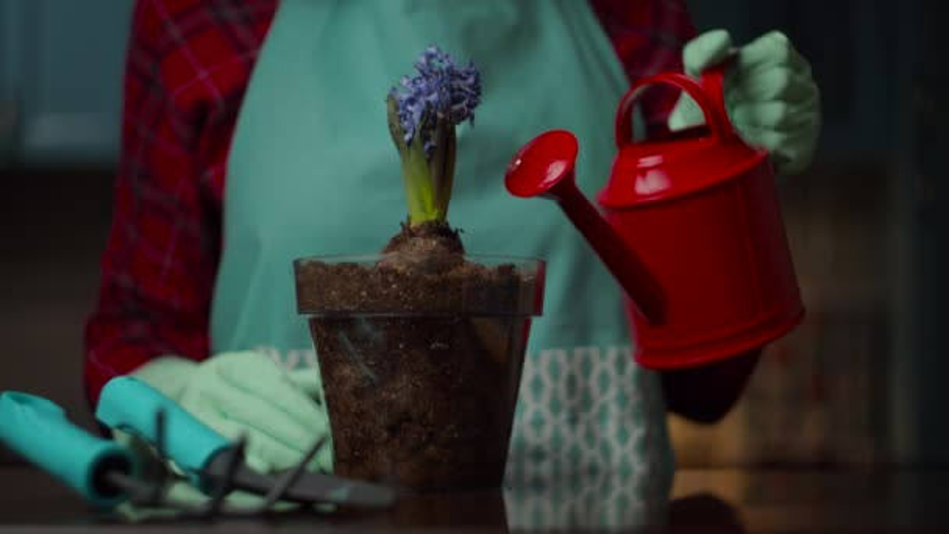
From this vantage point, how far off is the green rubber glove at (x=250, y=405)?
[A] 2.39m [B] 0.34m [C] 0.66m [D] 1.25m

D

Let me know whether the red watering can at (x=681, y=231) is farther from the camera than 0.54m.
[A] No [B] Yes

B

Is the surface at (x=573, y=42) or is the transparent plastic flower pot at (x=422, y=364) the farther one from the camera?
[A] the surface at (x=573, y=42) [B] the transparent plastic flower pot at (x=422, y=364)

A

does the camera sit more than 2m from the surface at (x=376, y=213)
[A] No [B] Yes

A

